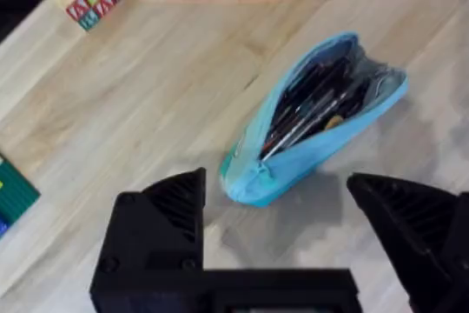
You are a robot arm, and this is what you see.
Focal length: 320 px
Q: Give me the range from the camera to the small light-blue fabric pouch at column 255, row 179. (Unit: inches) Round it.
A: 13 in
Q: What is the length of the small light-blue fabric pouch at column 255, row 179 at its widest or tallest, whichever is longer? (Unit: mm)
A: 228 mm
